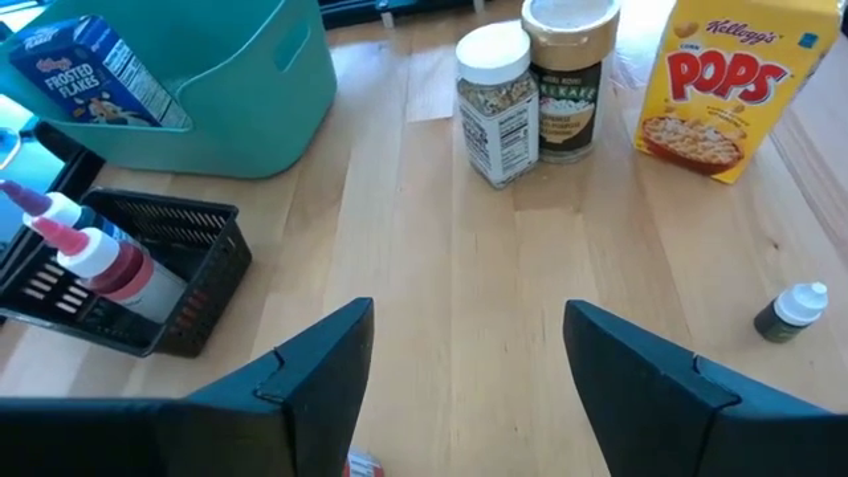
Question: If you sort the white cap at column 493, row 51 and the bottle at column 119, row 272 by negative x ascending, which is at index 0, the bottle at column 119, row 272 or the white cap at column 493, row 51?
A: the white cap
B: the bottle
Answer: A

Question: Suppose you stand behind the camera facing the same way. Which shoulder, right or left, is the black bin at column 187, row 231 closer to?
A: right
B: left
Answer: B

Question: From the viewpoint of someone standing in front of the camera but facing away from the lens, on which side, right or left, does the bottle at column 119, row 272 sit relative to the white cap at column 493, row 51?
A: right
B: left
Answer: B

